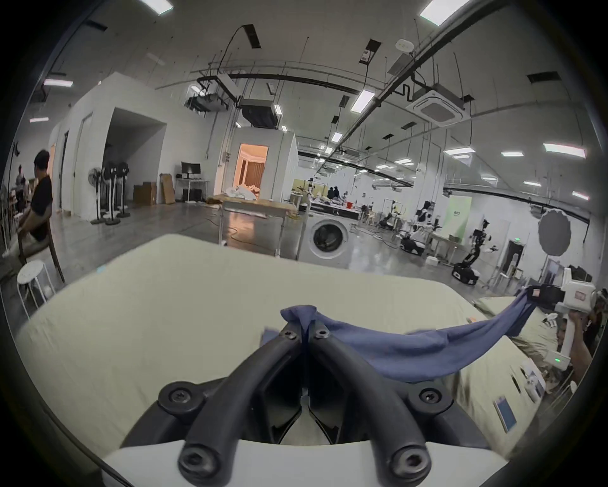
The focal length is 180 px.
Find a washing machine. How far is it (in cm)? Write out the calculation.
Pixel: (326, 244)
Opposite edges: (303, 231), (352, 241)
Apparent size = √((352 - 303)² + (241 - 231)²) = 50 px
Physical size ≈ 60.7 cm
Distance = focal length × physical size / apparent size = 180 × 60.7 / 50 = 218.5 cm
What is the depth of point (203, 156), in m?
5.411
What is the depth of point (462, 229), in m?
3.841
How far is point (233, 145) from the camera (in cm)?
603.5
